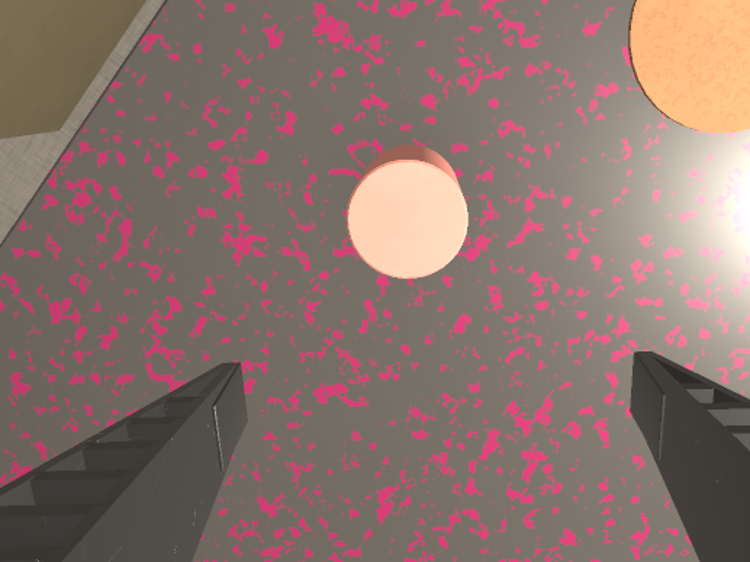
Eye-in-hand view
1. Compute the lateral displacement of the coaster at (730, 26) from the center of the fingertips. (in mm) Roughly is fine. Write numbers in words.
right one hundred forty-four millimetres
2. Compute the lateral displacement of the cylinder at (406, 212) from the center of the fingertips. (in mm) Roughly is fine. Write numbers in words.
left eleven millimetres
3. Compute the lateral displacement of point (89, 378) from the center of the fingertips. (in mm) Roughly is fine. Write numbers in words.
left one hundred eighty-eight millimetres
